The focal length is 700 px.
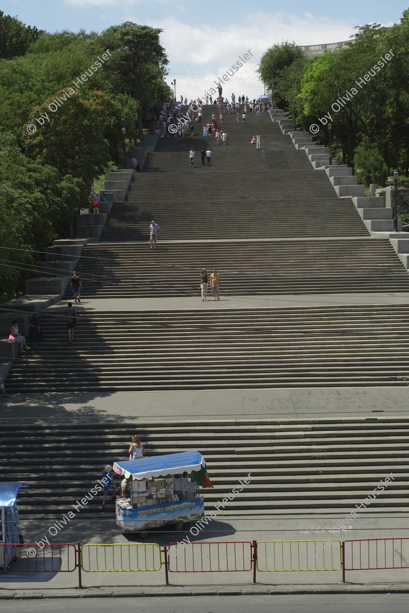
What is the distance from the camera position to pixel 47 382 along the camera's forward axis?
22.1 metres

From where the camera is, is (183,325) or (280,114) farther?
(280,114)

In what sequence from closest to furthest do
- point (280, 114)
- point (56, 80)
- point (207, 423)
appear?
point (207, 423), point (56, 80), point (280, 114)

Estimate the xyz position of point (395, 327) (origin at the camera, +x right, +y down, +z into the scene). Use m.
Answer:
(6.59, 0.74, 24.00)

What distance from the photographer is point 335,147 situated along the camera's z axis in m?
50.4

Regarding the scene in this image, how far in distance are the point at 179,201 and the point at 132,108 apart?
1022 cm

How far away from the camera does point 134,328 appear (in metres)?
24.6

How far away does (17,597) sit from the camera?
11608mm

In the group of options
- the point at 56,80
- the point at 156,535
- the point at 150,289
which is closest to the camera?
the point at 156,535

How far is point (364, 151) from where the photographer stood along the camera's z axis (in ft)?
141

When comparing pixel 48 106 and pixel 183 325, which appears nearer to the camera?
pixel 183 325

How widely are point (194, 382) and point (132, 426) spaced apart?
408 cm

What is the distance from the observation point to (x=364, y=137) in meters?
45.2

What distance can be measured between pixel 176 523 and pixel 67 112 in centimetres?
2507

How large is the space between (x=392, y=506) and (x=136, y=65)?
42.7m

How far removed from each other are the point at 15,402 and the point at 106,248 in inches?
529

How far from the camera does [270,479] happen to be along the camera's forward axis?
15958 mm

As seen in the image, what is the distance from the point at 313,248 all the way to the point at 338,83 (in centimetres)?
1852

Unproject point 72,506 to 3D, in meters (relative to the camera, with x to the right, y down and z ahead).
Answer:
(-2.91, 4.41, 15.47)

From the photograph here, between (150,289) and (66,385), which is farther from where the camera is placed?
(150,289)

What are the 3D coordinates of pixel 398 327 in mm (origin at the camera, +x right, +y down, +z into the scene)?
(6674, 726, 24014)

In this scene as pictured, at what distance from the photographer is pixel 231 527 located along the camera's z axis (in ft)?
47.0

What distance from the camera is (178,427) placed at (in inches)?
699
